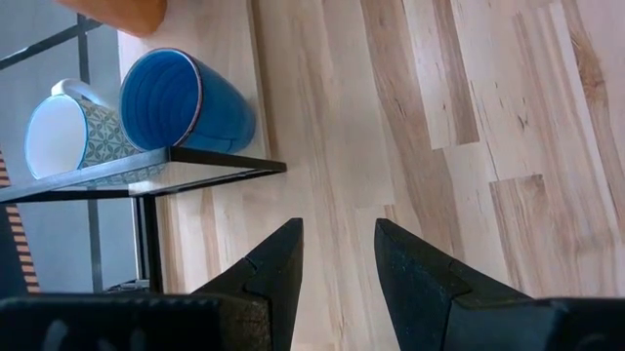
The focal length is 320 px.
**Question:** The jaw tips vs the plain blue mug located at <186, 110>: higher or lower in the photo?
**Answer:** In the photo, the jaw tips appear lower than the plain blue mug located at <186, 110>.

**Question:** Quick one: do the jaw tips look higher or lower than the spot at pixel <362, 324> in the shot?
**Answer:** In the shot, the jaw tips appear higher than the spot at pixel <362, 324>.

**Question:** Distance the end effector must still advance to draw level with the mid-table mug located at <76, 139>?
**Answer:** Close to 7.0 inches.

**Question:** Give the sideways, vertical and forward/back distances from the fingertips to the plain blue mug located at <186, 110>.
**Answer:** 5.4 inches left, 0.5 inches up and 8.5 inches forward, relative to the hand.

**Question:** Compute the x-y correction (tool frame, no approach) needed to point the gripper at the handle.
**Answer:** Roughly 9.9 inches left and 1.3 inches up.

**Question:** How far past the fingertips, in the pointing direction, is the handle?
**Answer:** About 9.0 inches along the axis.

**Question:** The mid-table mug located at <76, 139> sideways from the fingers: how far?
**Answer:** From here, 8.8 inches left.

